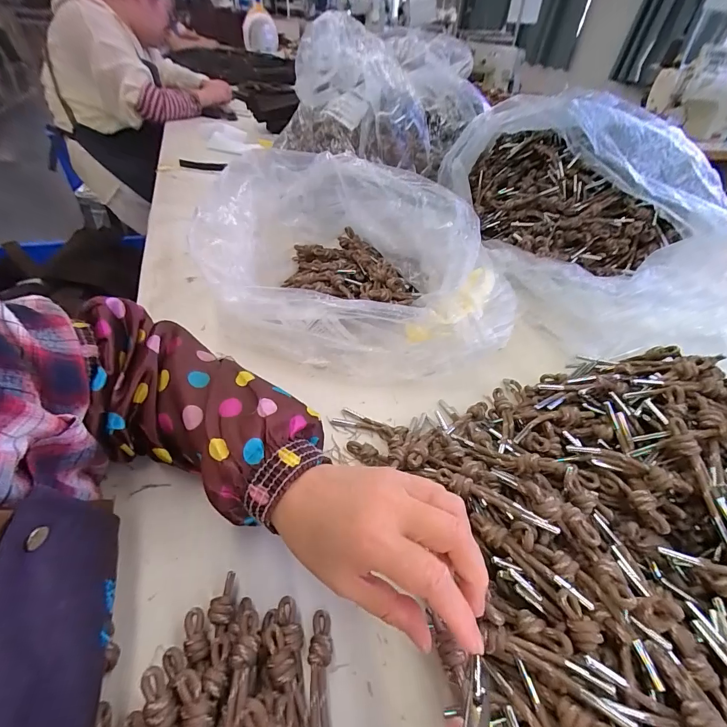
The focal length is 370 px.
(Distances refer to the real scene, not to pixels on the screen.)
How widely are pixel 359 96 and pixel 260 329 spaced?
1.558 feet

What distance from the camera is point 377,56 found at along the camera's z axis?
644 mm

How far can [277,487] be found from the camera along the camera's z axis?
0.776ft

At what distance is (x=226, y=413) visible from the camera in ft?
0.89

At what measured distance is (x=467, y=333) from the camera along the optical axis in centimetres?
38.8

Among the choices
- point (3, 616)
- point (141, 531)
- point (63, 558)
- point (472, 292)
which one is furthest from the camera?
point (472, 292)

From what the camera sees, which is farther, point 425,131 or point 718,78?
point 718,78

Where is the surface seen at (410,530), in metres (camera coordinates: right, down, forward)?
(0.025, 0.088, 0.195)

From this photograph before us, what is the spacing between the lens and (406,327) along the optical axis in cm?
39.9

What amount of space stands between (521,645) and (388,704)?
9.0 cm

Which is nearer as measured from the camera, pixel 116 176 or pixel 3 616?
pixel 3 616

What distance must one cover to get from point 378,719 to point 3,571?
0.716 feet

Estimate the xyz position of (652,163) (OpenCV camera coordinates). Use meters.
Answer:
(0.325, -0.225, 0.419)

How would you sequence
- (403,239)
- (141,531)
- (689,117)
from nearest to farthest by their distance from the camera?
(141,531)
(403,239)
(689,117)

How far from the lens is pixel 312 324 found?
431mm

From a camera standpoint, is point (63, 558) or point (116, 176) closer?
point (63, 558)

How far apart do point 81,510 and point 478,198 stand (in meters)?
0.69

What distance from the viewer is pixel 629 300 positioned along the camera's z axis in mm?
438

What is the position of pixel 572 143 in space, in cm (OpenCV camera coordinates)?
(21.6, -22.8, 38.6)

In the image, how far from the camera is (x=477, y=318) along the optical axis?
0.38 m

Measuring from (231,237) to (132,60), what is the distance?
1.21 meters

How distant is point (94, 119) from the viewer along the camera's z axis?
126.3 centimetres

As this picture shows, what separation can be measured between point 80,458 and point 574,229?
25.35 inches
